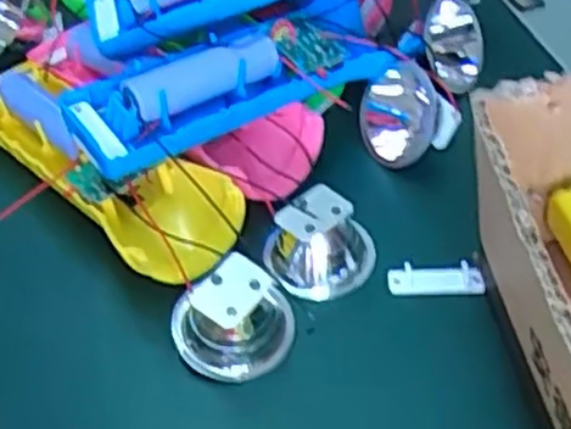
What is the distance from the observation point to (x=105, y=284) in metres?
0.344

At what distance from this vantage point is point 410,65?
358 millimetres

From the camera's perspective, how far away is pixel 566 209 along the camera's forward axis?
284mm

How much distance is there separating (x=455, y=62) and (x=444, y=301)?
0.134m

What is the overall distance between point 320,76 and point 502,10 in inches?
6.49

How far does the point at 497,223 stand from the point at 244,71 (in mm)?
121

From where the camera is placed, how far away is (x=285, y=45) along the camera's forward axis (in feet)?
1.168

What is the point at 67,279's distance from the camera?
0.349 metres

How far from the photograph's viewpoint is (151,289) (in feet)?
1.108

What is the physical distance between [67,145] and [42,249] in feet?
0.148

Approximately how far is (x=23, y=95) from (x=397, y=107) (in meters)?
0.167

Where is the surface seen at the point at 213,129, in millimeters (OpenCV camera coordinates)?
(-28, -34, 336)

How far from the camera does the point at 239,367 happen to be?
0.301 m

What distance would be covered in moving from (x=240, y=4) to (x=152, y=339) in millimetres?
151

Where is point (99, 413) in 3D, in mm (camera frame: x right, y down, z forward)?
(-72, 77, 323)

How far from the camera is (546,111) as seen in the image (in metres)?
0.276

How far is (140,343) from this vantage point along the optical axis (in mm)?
331

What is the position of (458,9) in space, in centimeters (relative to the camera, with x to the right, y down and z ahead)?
(8.1, -9.5, 38.9)

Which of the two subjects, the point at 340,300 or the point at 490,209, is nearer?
the point at 490,209
